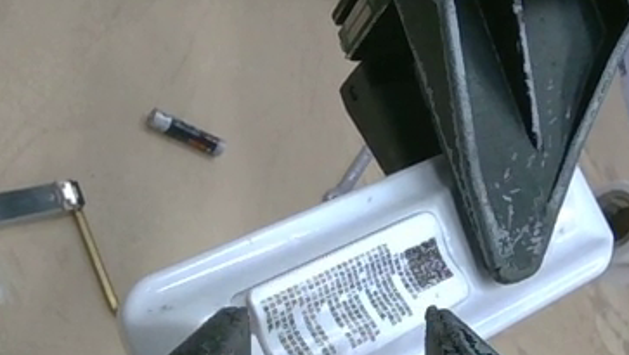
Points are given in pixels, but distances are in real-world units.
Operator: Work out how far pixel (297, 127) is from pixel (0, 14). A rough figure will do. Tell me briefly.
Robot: distance from pixel (297, 127) to pixel (0, 14) is roughly 18 centimetres
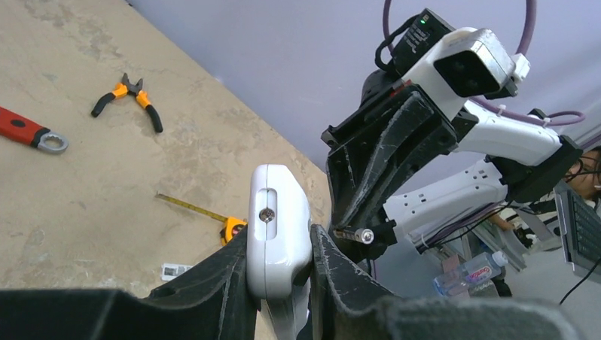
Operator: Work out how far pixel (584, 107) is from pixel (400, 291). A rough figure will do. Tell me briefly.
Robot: distance from pixel (584, 107) to pixel (400, 291) is roughly 58 centimetres
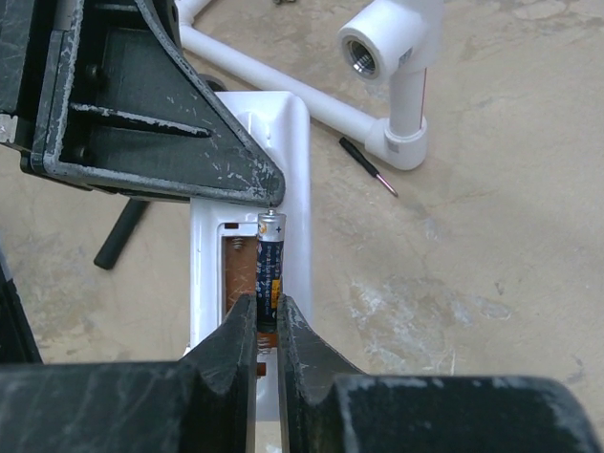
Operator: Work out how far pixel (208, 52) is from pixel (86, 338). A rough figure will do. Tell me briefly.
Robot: distance from pixel (208, 52) to pixel (86, 338) is roughly 34 centimetres
